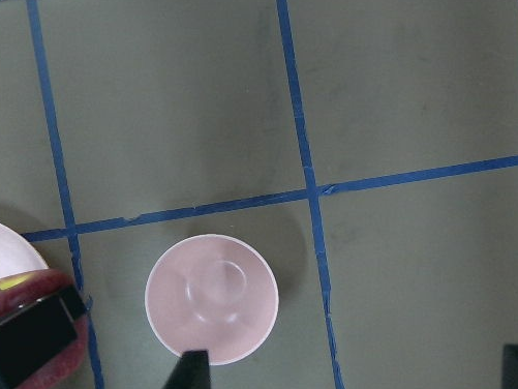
[request] Is the apple beyond where the jaws end up after a 100 millimetres advance along their pointing direction? Yes or no?
[reply] Yes.
[request] What lateral offset separates the apple from the gripper's fingertips? A rough figure will do. Spell it out.
[reply] Left two hundred nineteen millimetres.
